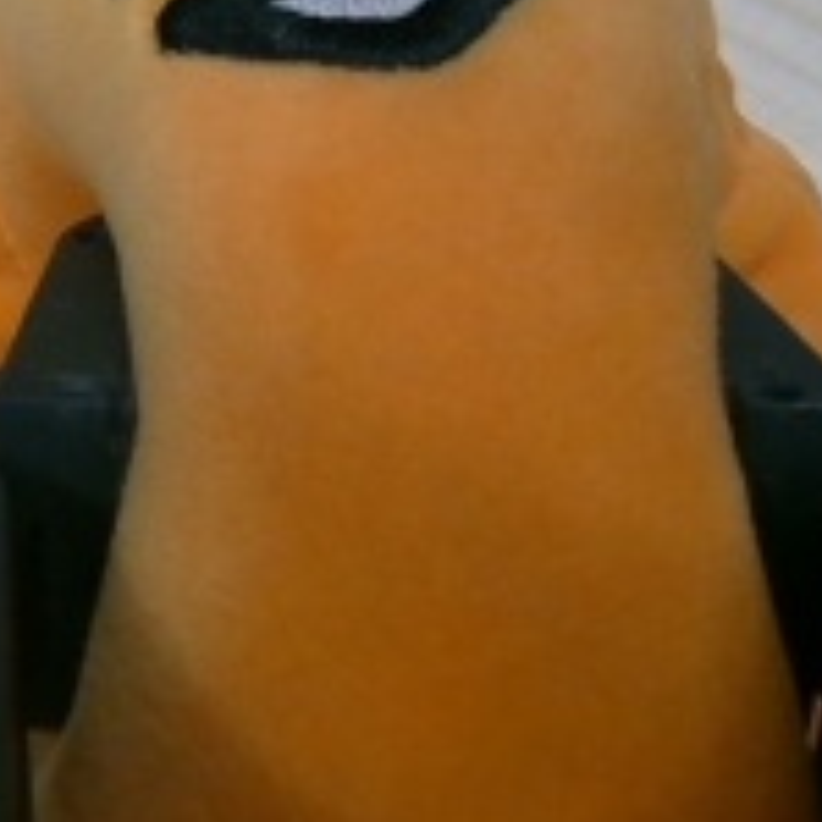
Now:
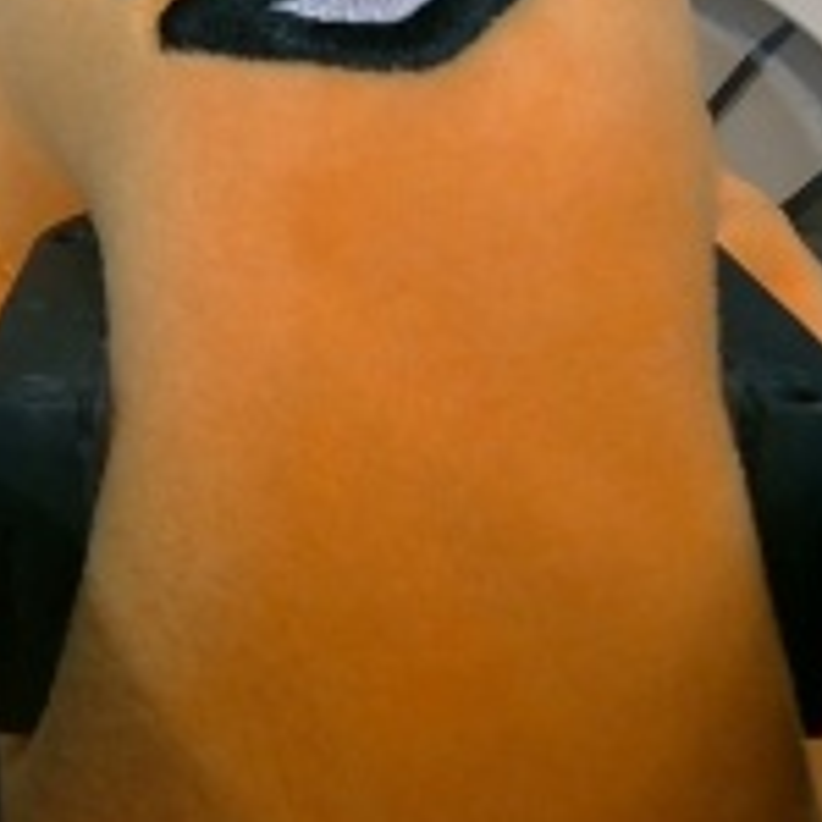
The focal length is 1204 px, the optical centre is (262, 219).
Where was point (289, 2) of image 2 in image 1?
moved
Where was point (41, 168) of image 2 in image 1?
moved
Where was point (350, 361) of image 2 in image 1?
moved
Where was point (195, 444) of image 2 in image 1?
moved
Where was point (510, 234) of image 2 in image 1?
moved
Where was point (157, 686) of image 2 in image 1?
moved
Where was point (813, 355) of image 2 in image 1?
on the gripper
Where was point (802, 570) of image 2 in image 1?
on the gripper
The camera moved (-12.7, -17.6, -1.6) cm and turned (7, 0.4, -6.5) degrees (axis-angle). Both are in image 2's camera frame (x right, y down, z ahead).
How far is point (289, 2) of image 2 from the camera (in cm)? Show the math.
Same point in image 1: it moved, so can't triangulate
Depth ≈ 8.4 cm
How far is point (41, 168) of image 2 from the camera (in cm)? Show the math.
Same point in image 1: it moved, so can't triangulate
Depth ≈ 10.1 cm
